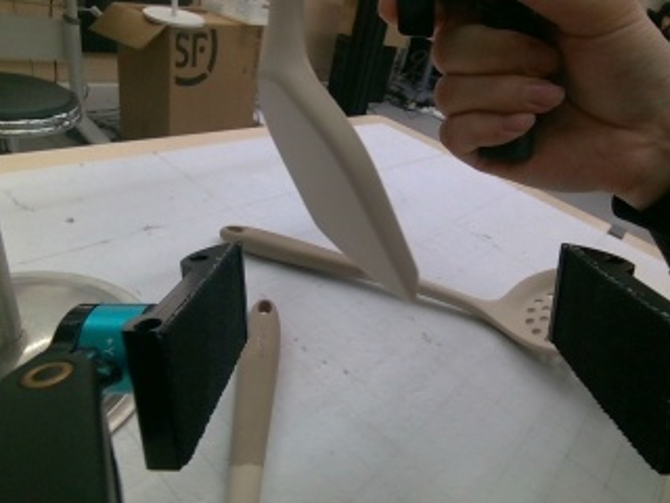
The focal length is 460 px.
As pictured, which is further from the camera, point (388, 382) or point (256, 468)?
point (388, 382)

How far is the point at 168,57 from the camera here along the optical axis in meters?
1.649

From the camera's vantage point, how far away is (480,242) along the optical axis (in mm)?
475

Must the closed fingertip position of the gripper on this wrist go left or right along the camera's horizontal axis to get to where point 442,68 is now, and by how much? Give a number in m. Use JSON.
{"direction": "right", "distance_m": 0.036}

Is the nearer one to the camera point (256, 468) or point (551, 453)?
point (256, 468)

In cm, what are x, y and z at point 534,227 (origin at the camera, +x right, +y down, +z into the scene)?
(24.2, -2.9, 53.9)

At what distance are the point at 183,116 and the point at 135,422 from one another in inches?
69.92

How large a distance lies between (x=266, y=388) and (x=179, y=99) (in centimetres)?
174.4

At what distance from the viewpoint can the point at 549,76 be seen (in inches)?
7.69

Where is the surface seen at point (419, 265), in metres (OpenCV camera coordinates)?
(0.077, 0.012, 0.411)

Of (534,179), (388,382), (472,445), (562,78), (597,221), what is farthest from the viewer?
(597,221)

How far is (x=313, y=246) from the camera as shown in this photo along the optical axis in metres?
0.363

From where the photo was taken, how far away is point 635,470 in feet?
0.872

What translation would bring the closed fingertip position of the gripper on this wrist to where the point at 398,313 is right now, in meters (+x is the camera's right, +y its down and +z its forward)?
(0.034, 0.040, 0.234)

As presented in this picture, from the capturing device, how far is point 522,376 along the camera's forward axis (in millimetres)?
316

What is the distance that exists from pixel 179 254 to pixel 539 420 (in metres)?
0.278

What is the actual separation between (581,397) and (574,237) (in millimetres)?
288

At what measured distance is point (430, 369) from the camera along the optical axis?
303 mm

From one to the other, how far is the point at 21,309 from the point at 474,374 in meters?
0.282

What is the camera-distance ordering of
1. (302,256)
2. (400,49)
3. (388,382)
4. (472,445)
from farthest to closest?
(400,49) > (302,256) > (388,382) > (472,445)

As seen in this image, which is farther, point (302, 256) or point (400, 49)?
point (400, 49)

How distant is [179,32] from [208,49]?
0.486 feet

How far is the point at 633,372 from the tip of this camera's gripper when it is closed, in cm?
5.4

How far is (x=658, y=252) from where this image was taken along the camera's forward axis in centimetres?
56.1

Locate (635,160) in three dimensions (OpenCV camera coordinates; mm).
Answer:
(135, -41, 197)

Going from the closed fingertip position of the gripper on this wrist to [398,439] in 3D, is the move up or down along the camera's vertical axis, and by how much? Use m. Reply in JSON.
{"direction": "down", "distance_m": 0.097}

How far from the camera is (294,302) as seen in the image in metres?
0.331
